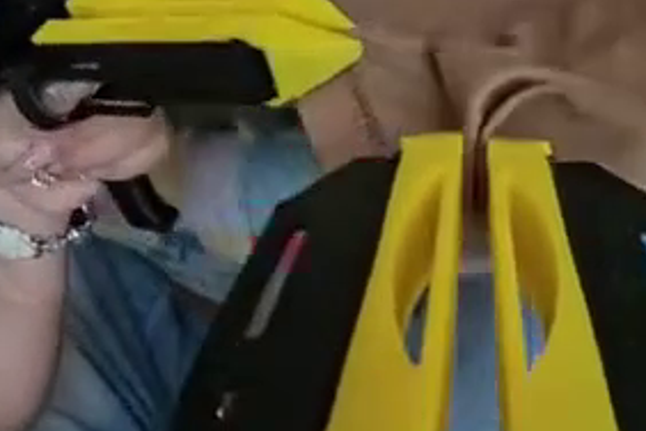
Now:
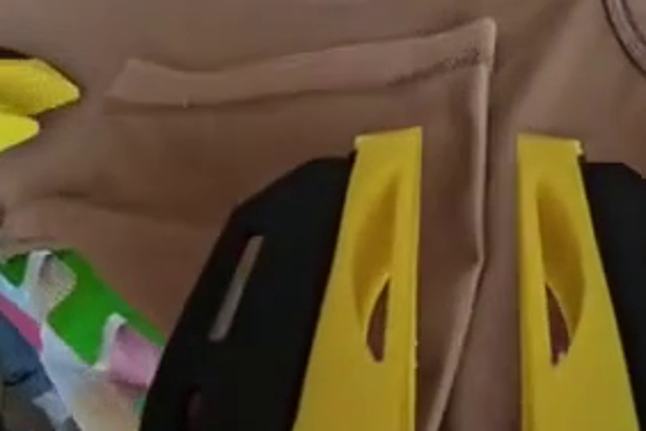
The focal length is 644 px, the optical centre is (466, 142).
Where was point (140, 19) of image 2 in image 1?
out of view
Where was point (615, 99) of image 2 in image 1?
out of view
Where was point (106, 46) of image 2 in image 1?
out of view
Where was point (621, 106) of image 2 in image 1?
out of view
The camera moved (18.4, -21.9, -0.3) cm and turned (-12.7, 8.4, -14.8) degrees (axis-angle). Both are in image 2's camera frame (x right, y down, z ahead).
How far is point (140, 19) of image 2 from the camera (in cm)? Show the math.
Match in image 1: out of view, so can't triangulate
Depth: about 48.4 cm
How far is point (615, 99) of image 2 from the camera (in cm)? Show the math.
Match in image 1: out of view, so can't triangulate
Depth: about 32.9 cm
